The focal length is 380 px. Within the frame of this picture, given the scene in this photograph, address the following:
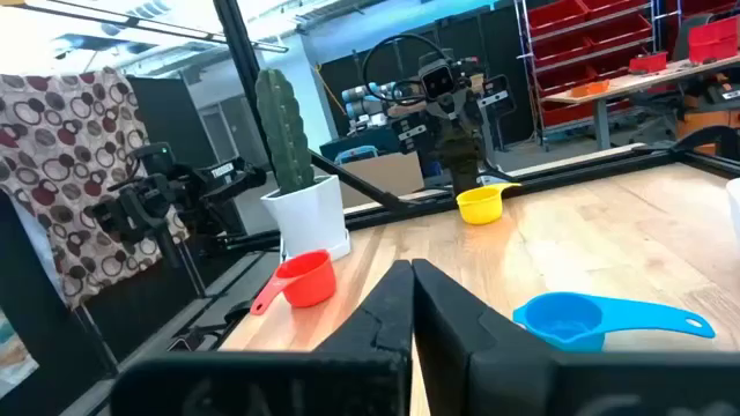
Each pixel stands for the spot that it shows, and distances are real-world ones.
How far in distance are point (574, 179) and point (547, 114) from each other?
3.904m

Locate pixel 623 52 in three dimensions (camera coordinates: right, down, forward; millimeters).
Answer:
(2815, -1779, 4142)

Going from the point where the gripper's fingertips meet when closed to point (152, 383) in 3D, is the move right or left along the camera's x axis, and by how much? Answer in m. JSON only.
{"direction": "left", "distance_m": 0.032}

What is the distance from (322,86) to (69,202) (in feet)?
11.456

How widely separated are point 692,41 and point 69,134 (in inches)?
173.30

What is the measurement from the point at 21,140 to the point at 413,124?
252.5 cm

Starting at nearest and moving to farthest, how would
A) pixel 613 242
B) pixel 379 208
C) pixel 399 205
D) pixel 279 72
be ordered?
pixel 613 242 → pixel 279 72 → pixel 399 205 → pixel 379 208

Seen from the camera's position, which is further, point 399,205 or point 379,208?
point 379,208

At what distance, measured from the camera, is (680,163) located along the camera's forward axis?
64.1 cm

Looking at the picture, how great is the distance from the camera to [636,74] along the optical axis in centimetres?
318.6

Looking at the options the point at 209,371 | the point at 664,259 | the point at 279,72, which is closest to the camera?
the point at 209,371

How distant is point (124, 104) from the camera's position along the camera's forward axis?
8.728 feet

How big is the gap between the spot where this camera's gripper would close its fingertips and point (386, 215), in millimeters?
670

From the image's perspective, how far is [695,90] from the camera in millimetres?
2761

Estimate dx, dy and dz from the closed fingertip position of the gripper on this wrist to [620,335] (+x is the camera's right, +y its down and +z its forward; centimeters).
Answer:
(20.4, 8.9, 21.1)

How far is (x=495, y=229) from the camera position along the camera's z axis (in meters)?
0.602

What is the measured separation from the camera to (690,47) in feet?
9.244

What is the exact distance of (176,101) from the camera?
11.209 ft

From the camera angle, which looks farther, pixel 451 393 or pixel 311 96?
pixel 311 96

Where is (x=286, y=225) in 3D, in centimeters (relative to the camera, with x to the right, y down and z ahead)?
(-14.8, 2.5, 64.2)

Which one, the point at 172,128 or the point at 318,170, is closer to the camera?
the point at 318,170

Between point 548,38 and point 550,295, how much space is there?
15.983 feet

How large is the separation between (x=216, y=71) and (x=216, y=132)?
0.773 metres

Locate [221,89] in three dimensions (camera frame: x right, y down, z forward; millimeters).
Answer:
(-1870, -1509, 4604)

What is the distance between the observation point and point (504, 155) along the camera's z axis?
4.282 metres

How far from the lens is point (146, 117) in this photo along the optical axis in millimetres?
2962

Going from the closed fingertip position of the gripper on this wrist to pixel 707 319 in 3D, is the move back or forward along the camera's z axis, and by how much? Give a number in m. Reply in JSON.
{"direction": "forward", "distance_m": 0.201}
